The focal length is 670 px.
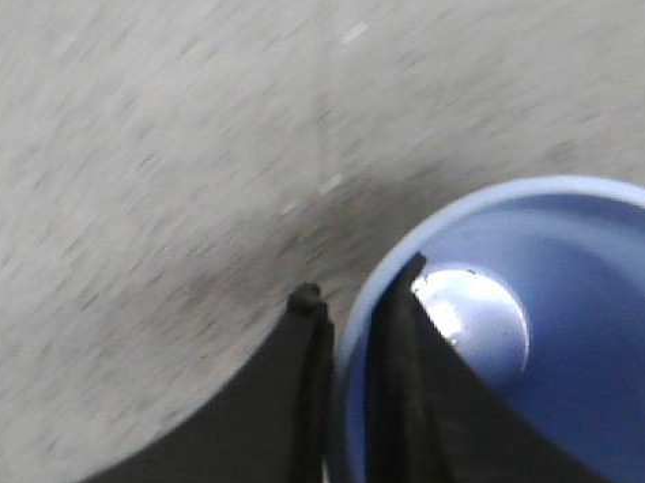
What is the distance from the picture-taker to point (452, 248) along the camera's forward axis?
179 millimetres

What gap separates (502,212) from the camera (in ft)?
0.470

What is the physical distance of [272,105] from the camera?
261 mm

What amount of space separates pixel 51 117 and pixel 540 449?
241 mm

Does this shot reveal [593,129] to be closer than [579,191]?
No

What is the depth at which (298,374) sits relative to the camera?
0.297ft

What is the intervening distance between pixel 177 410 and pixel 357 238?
88mm

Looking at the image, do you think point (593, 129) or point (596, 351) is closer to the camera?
point (596, 351)

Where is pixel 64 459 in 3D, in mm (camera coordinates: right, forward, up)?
(-89, 247, -75)

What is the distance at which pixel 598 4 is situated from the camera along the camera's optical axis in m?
0.259

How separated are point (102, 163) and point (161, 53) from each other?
0.163 feet

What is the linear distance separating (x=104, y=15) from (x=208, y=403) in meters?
0.230

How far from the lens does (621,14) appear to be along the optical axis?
10.14 inches

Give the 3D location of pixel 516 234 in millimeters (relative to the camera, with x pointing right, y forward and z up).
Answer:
(47, 160, 2)

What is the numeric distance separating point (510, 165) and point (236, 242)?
109mm

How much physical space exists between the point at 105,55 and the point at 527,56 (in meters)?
0.168

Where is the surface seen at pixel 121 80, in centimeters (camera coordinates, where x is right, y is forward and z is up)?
(-7.9, 26.6, 6.4)

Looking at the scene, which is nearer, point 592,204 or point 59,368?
point 592,204

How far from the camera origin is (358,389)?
116mm

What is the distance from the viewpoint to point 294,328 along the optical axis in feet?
0.345

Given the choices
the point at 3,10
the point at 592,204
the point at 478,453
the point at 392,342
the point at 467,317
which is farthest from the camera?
the point at 3,10

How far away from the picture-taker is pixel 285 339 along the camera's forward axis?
0.333ft

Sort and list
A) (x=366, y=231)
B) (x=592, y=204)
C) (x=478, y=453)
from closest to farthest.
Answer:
(x=478, y=453) < (x=592, y=204) < (x=366, y=231)
